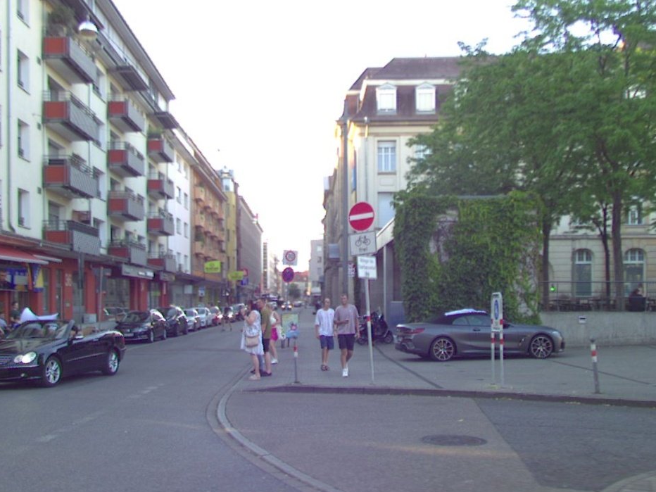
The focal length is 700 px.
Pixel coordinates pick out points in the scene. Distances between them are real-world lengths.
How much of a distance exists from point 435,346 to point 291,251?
847 cm

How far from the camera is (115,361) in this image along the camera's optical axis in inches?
642

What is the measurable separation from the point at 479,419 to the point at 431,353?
941cm

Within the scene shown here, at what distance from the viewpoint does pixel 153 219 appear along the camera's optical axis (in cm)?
5371

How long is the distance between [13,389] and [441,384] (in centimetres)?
860

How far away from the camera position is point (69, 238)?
100 ft

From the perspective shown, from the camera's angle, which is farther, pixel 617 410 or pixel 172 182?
pixel 172 182

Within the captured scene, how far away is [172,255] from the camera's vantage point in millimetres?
61450

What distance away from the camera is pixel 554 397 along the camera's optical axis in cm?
1210

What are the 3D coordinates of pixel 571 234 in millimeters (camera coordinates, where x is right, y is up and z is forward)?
(21153, 918, 63208)

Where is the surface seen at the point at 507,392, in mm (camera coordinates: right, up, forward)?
(3183, -2543, 12587)

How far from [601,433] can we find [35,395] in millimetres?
9509

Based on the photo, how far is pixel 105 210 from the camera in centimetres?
4047

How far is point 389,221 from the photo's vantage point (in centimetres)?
6318

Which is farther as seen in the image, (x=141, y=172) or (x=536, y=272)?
(x=141, y=172)

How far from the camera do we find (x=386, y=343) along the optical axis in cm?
2742

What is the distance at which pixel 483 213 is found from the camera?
77.5 feet

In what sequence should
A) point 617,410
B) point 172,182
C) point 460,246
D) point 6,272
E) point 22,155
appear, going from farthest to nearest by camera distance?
point 172,182
point 22,155
point 6,272
point 460,246
point 617,410

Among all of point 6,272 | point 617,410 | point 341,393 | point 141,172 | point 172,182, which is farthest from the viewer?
point 172,182

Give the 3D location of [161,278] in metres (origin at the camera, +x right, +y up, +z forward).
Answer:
(-12.11, -2.31, 50.22)

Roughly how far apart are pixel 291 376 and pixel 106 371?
171 inches

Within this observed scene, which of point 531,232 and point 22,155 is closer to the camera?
point 531,232

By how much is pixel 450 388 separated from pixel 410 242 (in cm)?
1050
